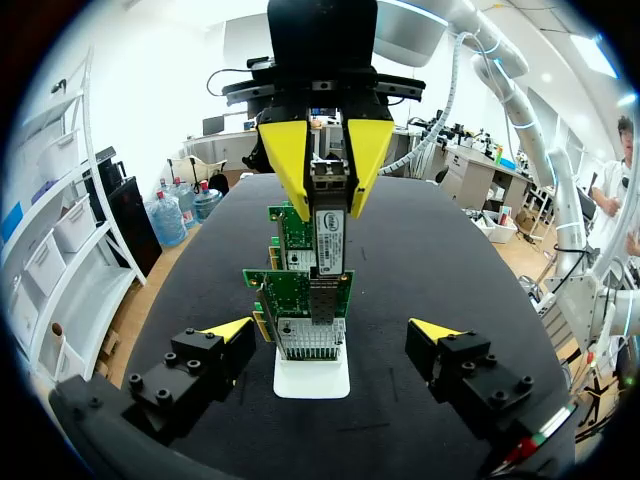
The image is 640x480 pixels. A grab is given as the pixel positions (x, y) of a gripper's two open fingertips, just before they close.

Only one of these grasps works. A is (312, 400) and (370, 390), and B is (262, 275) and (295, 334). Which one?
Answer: B

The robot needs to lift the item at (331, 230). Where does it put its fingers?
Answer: [[288, 205], [361, 245]]

